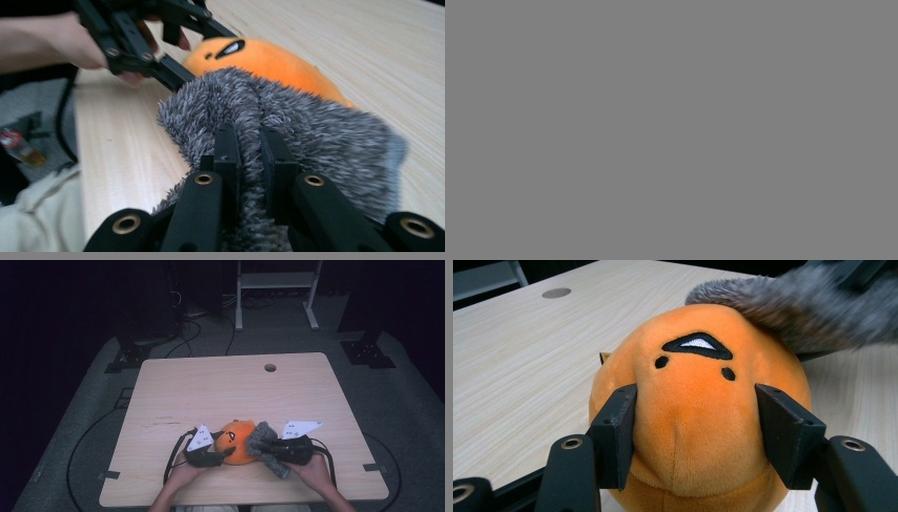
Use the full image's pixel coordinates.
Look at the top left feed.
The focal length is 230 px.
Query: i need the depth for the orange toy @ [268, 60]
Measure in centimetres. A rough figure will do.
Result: 15 cm from the camera.
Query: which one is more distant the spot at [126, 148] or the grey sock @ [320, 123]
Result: The spot at [126, 148] is the more distant one.
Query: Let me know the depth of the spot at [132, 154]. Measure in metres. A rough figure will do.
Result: The depth is 0.23 m.
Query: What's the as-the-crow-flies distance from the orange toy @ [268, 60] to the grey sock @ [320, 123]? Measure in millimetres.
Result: Looks like 61 mm.
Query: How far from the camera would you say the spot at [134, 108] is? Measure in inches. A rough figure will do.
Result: About 11 in from the camera.
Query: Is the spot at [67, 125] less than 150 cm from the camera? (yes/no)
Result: Yes.
